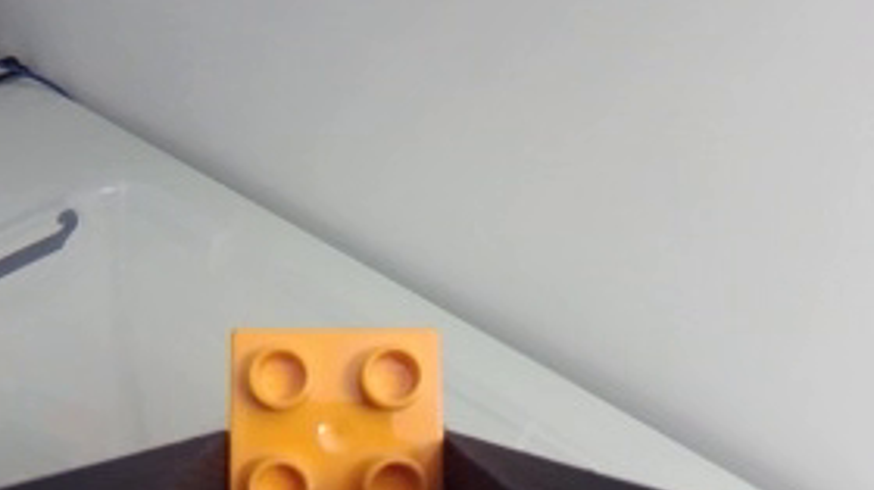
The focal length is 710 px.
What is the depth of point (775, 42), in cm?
33.2
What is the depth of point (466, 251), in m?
0.530
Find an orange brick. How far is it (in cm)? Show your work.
Pixel: (335, 391)
Edges: (229, 432), (441, 432)
Span in the image = 441 - 229 = 212 px
Physical span ≈ 3.0 cm
Distance = focal length · physical span / span in the image = 710 · 3.0 / 212 = 10.0 cm
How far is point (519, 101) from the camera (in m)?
0.454
